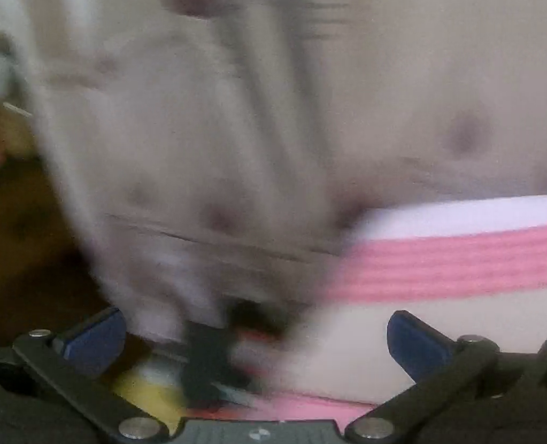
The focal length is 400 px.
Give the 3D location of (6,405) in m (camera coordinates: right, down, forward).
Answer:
(-0.047, 0.034, 0.054)

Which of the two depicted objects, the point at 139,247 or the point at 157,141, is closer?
the point at 157,141

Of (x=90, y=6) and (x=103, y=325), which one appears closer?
(x=103, y=325)

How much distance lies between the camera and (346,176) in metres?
0.473

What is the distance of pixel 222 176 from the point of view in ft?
1.808

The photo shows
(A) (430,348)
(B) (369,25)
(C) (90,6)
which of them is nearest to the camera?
(A) (430,348)

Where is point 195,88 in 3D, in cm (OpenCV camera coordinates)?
(-10.5, -17.9, 51.0)

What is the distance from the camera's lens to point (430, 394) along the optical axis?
2.72 inches

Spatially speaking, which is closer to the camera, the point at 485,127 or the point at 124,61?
the point at 485,127

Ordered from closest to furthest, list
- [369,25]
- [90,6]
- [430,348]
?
[430,348]
[369,25]
[90,6]

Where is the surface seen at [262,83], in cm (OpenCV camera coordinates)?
(-1.2, -15.7, 43.3)

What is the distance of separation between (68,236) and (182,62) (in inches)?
13.99

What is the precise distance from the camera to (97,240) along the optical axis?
64.4cm

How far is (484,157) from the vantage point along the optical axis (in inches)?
16.98

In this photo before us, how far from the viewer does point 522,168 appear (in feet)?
1.358

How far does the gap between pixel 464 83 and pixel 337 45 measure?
0.156 meters

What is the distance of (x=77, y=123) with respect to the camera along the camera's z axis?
1.967 feet

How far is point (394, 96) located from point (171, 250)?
450mm

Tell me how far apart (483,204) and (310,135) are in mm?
209

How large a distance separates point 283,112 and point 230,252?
0.257 m

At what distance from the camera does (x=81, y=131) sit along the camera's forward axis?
60.8 centimetres

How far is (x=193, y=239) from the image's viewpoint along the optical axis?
0.645 metres

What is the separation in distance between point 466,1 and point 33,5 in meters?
0.658
